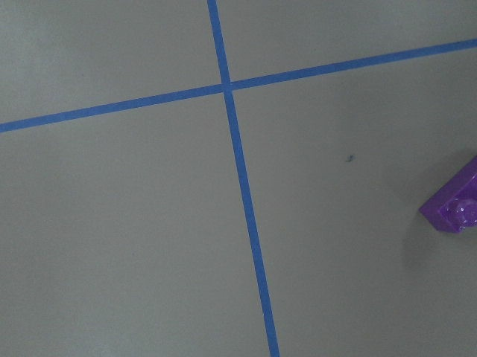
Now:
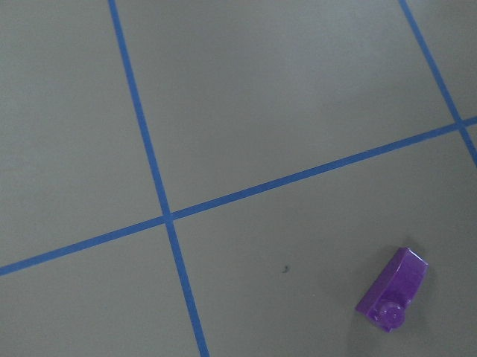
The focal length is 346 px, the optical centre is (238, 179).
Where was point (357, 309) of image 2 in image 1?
[420, 210]
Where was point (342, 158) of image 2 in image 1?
[432, 46]
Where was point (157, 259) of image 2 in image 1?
[211, 130]
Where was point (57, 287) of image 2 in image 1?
[103, 145]
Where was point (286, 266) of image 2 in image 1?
[350, 156]
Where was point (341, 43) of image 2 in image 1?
out of view
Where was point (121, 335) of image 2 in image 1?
[167, 202]
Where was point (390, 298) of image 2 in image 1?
[469, 196]
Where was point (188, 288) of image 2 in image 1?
[242, 165]
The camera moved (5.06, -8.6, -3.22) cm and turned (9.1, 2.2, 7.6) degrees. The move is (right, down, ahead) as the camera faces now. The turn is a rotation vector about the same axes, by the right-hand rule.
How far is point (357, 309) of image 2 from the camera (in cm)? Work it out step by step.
In image 1: (420, 210)
Lens distortion: small
Without the rotation = (420, 210) rotated by (-9.1, -2.2, -7.6) degrees = (413, 241)
Disparity in y = 241 - 309 = -68 px
Pixels from centre = 241 - 179 = 62 px
Depth = (focal length * move down - pixels from centre * move ahead) / disparity = (346 * (-8.6) - 62 * (-3.22)) / (-68) = (-2975.6 - (-199.64)) / (-68) = -2775.96 / (-68) = 40.8 cm
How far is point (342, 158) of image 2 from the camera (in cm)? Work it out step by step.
In image 1: (432, 46)
Lens distortion: small
Without the rotation = (432, 46) rotated by (-9.1, -2.2, -7.6) degrees = (391, 86)
Disparity in y = 86 - 158 = -72 px
Pixels from centre = 86 - 179 = -93 px
Depth = (focal length * move down - pixels from centre * move ahead) / disparity = (346 * (-8.6) - (-93) * (-3.22)) / (-72) = (-2975.6 - 299.46) / (-72) = -3275.06 / (-72) = 45.5 cm
